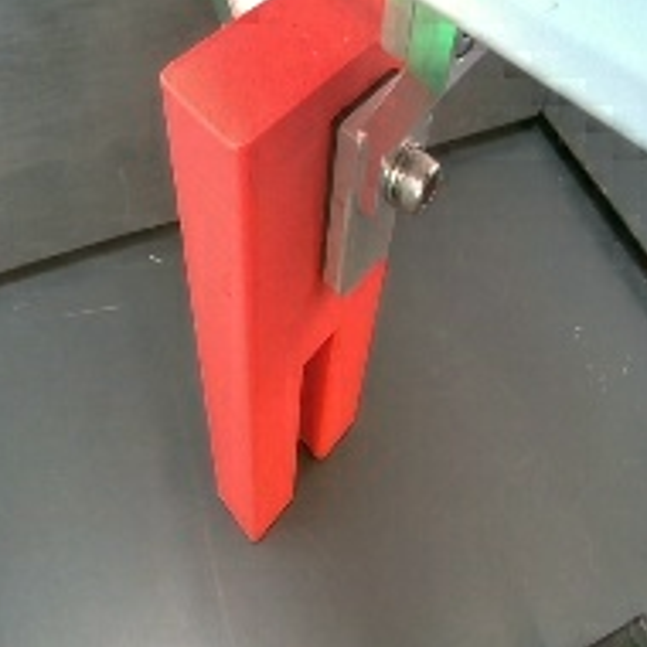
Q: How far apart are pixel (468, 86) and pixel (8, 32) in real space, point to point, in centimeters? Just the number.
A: 25.3
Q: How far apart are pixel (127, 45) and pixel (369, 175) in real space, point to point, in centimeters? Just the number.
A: 18.3
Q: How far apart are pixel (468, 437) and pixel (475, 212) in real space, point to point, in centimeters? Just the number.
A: 11.0
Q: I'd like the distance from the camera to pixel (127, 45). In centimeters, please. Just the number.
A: 25.9
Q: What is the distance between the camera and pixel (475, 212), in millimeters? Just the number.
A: 311
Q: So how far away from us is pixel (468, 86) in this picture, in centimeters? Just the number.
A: 33.0
